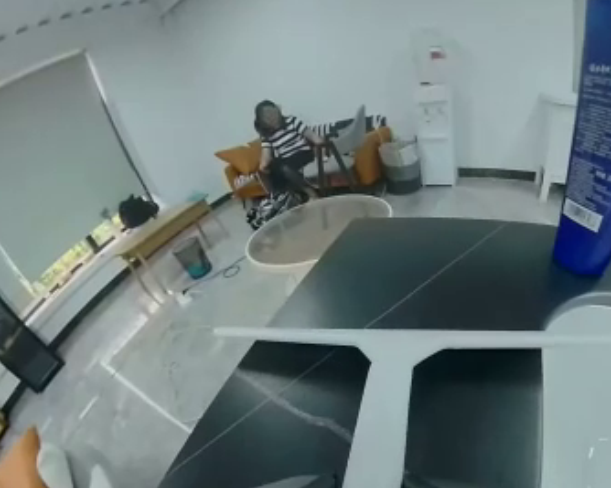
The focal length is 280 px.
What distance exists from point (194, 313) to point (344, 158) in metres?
1.425

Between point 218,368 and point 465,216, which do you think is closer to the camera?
point 218,368

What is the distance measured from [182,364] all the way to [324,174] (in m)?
1.444

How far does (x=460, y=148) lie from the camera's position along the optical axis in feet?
7.495

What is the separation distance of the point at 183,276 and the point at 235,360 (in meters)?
1.234

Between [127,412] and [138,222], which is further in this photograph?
[138,222]

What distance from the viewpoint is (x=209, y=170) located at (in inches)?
146.76

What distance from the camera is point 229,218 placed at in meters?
3.085

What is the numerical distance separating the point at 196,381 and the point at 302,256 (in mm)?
774

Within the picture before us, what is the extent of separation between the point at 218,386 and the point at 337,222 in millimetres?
938

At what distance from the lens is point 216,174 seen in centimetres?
380.9

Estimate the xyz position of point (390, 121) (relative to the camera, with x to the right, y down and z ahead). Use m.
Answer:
(0.724, -1.165, 2.541)

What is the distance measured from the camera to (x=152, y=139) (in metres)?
3.191

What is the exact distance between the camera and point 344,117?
275.9cm

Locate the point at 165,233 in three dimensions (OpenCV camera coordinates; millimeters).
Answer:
(-1076, -125, 2189)

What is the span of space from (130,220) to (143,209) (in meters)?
0.176

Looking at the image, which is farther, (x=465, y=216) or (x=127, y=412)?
(x=465, y=216)

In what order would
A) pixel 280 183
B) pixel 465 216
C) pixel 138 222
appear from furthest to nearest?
pixel 138 222, pixel 280 183, pixel 465 216

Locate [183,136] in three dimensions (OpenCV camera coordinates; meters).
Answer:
(-1.457, -1.328, 3.442)

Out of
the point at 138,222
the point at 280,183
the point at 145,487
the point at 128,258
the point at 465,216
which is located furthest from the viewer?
the point at 138,222

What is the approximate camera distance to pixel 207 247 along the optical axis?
2571 mm

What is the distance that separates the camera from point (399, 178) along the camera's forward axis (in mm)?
2241

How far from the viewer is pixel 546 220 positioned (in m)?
1.443
